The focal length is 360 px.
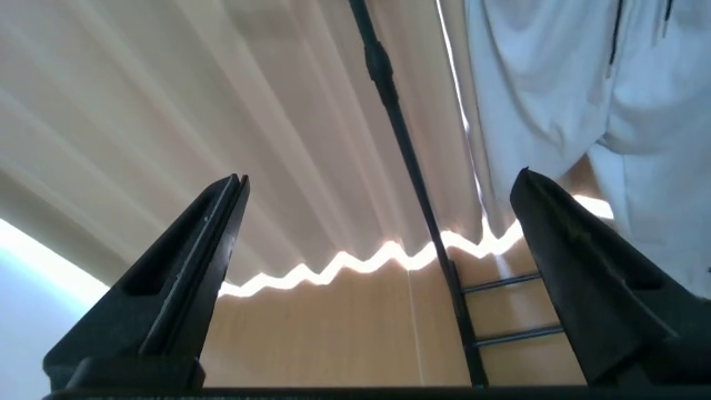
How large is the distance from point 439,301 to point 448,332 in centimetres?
10.0

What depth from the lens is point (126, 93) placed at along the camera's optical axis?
2.675ft

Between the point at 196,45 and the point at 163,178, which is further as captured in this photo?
the point at 163,178

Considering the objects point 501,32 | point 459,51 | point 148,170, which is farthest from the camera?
point 148,170

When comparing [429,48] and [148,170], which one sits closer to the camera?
[429,48]

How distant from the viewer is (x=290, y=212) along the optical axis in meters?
1.106

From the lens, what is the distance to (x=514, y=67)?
573mm

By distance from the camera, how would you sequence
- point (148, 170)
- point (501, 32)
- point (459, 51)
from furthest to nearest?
1. point (148, 170)
2. point (459, 51)
3. point (501, 32)

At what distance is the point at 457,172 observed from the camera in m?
0.960

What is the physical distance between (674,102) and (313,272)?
43.55 inches

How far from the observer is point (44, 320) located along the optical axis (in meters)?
1.123

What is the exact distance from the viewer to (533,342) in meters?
0.948

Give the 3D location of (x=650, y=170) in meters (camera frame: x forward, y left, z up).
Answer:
(0.549, -0.452, 0.044)

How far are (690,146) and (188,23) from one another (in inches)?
33.04

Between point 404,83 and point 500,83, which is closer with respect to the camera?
point 500,83

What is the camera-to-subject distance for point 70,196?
41.87 inches

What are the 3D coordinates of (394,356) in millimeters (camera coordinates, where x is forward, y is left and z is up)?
(1061, -120, -460)

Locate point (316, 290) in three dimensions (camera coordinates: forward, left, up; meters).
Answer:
(1.314, 0.138, -0.330)

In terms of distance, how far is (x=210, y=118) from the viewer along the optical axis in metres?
0.860

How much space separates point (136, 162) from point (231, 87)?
386 mm

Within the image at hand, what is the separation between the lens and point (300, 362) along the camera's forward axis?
3.787 ft

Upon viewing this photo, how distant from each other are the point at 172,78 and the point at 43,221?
76.4 centimetres

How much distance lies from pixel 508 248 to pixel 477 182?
0.293 metres
